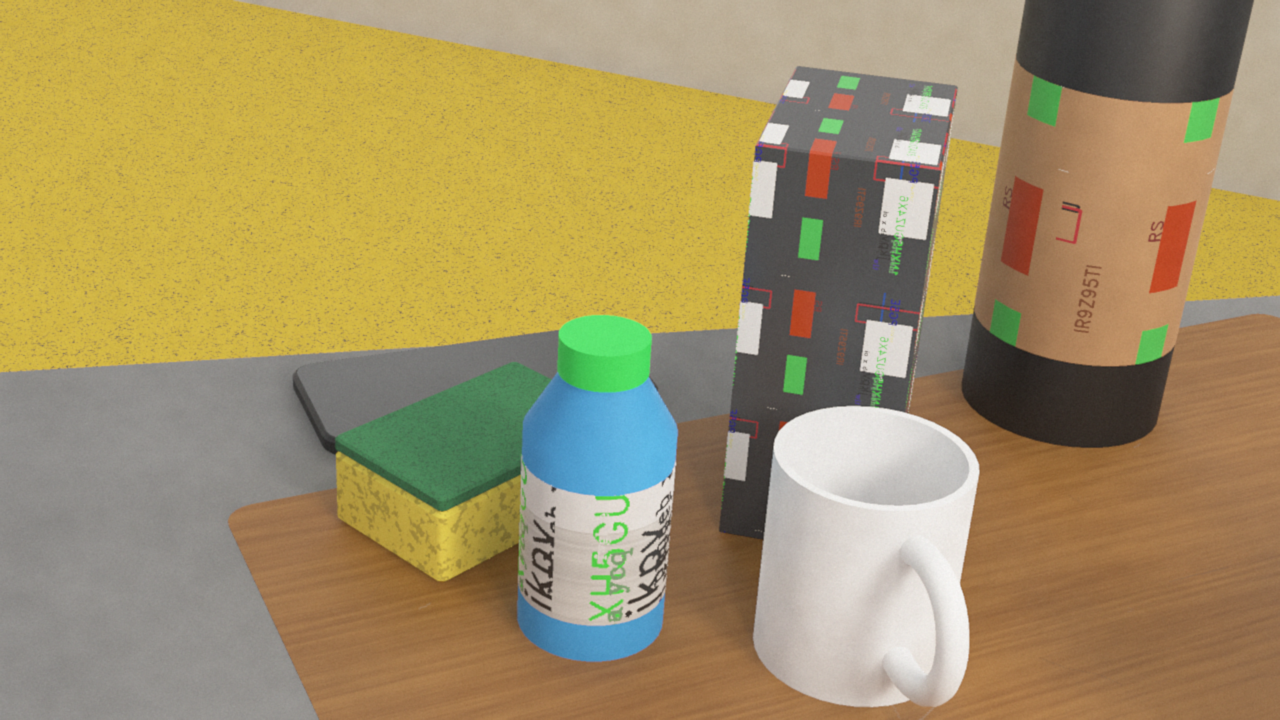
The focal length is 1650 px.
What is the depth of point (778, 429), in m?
0.611
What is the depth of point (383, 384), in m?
0.711
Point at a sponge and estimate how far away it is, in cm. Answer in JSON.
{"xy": [442, 472], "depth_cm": 59.4}
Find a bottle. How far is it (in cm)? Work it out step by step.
Location: (596, 497)
Opposite edges: (586, 660), (607, 315)
Size in the image = sqrt((607 - 586)^2 + (660 - 315)^2) = 346 px
True size: about 11.8 cm
Distance from the camera = focal length * true size / size in the image = 1650 * 11.8 / 346 = 56.3 cm
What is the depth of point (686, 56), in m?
4.164
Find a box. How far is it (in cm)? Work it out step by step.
Location: (832, 262)
Opposite edges: (741, 294), (922, 322)
Size in the image = sqrt((922 - 741)^2 + (322 - 294)^2) = 183 px
True size: about 6.4 cm
Distance from the camera = focal length * true size / size in the image = 1650 * 6.4 / 183 = 57.7 cm
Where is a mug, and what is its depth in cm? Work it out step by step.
Location: (866, 558)
Opposite edges: (854, 705), (886, 409)
Size in the image = sqrt((886 - 854)^2 + (705 - 409)^2) = 298 px
True size: about 10.1 cm
Distance from the camera = focal length * true size / size in the image = 1650 * 10.1 / 298 = 55.9 cm
